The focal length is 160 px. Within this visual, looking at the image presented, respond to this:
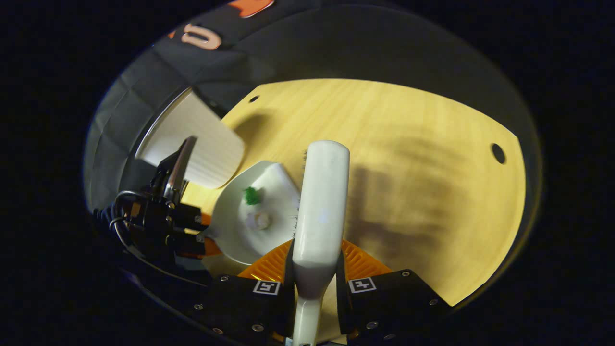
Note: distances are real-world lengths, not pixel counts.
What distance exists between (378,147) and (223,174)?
350mm

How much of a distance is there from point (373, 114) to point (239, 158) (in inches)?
13.28

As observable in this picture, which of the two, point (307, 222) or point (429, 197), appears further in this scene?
point (429, 197)

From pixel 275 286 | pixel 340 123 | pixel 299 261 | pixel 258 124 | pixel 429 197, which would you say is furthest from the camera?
pixel 258 124

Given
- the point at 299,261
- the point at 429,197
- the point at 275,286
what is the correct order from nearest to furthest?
the point at 275,286
the point at 299,261
the point at 429,197

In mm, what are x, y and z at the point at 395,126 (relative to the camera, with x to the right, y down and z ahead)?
(165, -108, 244)

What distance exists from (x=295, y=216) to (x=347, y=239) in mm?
96

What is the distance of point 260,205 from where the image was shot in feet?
0.938

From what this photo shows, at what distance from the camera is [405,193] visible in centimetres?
19.5

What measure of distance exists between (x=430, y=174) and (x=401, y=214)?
8.7 cm

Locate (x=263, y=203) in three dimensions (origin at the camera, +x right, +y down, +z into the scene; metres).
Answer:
(-0.088, 0.059, 0.286)

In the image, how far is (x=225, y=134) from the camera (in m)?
0.312

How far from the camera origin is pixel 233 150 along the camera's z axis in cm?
34.3

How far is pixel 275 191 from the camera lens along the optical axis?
0.285 metres

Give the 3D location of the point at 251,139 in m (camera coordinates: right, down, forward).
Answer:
(-0.161, -0.120, 0.398)

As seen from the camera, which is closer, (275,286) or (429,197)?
(275,286)

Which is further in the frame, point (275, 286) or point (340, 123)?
point (340, 123)

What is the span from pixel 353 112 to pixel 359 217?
0.245 metres

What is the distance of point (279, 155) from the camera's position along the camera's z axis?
1.062ft

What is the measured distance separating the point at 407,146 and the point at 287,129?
26.8 cm

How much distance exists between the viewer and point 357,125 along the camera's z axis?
0.278m

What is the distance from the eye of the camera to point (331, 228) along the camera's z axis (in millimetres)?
101

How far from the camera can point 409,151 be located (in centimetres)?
21.6
